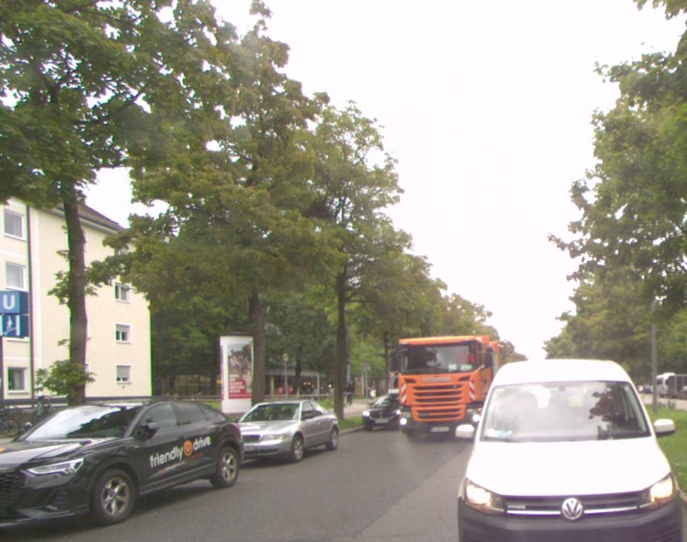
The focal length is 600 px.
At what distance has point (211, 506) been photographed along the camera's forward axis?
977 centimetres

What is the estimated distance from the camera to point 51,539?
8506mm

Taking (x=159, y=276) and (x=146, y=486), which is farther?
(x=159, y=276)

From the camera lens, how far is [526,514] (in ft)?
12.5

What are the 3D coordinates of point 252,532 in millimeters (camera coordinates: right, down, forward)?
(-1073, 3197, 7636)

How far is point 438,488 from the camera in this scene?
9.46m

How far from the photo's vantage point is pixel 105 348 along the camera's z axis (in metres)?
47.8

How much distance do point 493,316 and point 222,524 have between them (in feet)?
209

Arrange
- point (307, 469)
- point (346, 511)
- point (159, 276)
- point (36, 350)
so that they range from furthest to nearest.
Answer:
point (36, 350) → point (159, 276) → point (307, 469) → point (346, 511)

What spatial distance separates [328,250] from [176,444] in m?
10.4

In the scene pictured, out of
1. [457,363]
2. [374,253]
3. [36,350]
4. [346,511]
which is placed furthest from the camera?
[36,350]

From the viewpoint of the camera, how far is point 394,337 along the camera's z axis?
31406mm

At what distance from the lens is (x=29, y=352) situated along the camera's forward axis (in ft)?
138

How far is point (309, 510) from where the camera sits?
852 centimetres

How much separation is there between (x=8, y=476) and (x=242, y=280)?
35.1ft

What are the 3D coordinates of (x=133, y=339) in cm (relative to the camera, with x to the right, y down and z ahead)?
(-1413, 548, 5073)

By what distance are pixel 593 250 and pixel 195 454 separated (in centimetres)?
1102

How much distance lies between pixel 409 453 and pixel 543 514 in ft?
37.9

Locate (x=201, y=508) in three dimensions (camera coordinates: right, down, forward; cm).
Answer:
(-204, 360, 971)

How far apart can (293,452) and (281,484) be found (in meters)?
2.09

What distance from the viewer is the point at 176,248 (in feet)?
64.1

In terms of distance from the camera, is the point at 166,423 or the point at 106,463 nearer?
the point at 106,463

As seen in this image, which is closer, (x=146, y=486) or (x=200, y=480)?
(x=146, y=486)
